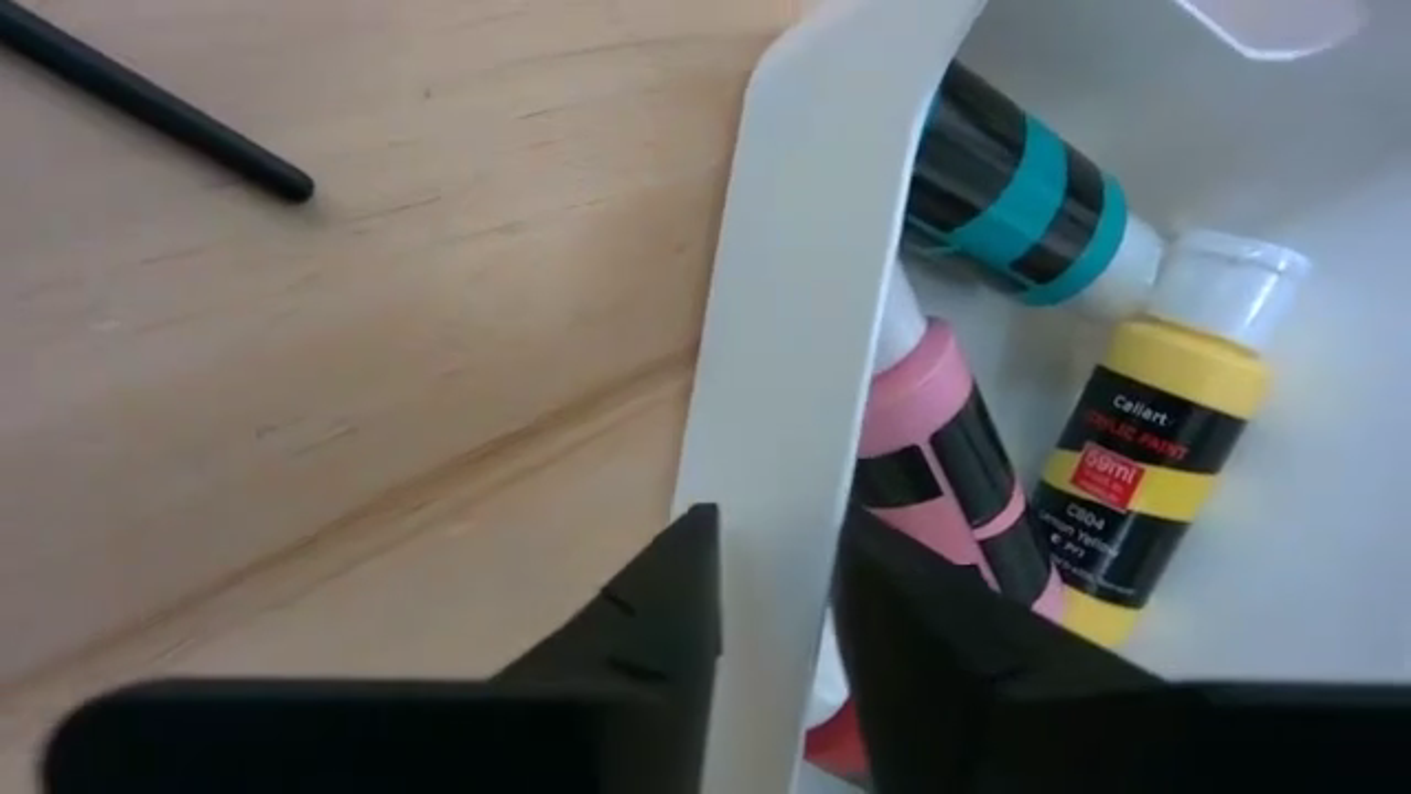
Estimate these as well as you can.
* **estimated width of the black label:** 0.6 in
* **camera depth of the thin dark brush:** 3.9 in
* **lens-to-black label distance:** 6.3 in
